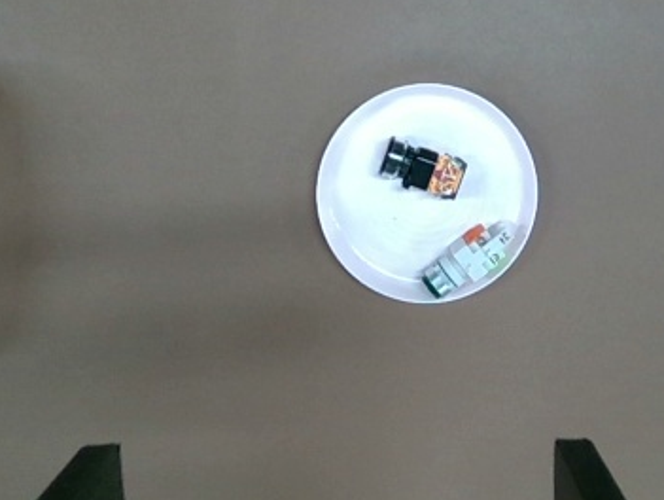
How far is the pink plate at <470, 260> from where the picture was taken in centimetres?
Roughly 61.4 cm.

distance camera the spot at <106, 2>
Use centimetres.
Roughly 61.6 cm.

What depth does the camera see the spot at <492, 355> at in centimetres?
Roughly 65.0 cm.

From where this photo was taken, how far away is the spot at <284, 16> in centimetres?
Roughly 60.7 cm.

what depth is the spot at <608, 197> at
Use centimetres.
Roughly 61.6 cm.

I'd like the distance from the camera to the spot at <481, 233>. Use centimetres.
Roughly 62.0 cm.

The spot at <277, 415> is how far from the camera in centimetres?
Roughly 67.5 cm.

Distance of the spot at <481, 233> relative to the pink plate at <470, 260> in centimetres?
Roughly 2.6 cm.

